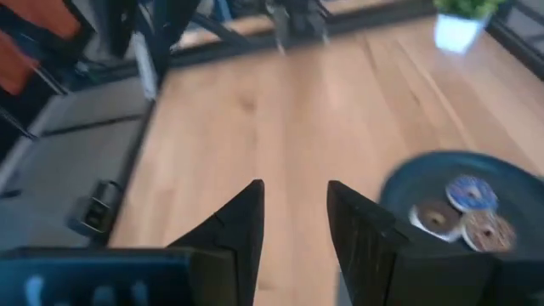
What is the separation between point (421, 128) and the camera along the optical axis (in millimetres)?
431

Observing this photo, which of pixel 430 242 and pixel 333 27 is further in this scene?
pixel 333 27

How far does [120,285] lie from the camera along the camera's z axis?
3.4 centimetres

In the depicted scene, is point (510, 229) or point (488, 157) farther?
point (488, 157)

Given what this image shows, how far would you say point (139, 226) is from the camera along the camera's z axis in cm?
42.8

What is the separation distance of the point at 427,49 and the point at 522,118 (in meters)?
0.220

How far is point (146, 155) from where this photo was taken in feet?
1.735

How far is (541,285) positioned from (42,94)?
3491mm

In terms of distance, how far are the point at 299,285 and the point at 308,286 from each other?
0.010 m

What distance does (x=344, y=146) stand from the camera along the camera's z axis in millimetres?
442

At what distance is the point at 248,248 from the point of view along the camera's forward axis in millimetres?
72

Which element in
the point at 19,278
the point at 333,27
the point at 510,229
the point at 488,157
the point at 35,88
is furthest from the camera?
the point at 35,88

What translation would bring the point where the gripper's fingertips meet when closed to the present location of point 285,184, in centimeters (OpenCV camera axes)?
(1.2, 2.8, 31.3)

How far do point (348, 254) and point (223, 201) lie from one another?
356 millimetres

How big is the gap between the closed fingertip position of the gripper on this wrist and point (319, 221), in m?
0.278

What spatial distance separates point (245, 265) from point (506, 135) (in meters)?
0.476

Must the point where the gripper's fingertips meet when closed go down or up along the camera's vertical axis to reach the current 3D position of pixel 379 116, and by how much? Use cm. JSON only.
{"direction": "up", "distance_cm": 8.3}

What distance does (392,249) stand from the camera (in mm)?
60

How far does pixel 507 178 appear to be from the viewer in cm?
33.6

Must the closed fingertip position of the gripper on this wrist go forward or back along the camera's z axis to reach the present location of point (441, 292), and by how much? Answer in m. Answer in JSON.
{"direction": "back", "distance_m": 0.063}

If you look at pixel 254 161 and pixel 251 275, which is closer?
pixel 251 275

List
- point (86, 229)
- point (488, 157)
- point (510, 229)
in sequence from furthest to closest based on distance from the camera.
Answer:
1. point (86, 229)
2. point (488, 157)
3. point (510, 229)

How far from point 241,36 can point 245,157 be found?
360mm

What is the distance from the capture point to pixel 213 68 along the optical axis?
675 mm

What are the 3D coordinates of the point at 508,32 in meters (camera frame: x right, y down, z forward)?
(0.440, -0.224, 0.503)

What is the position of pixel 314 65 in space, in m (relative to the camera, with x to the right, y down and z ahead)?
(0.094, -0.192, 0.594)

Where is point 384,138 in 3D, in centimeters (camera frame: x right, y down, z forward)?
(18.1, -2.5, 43.6)
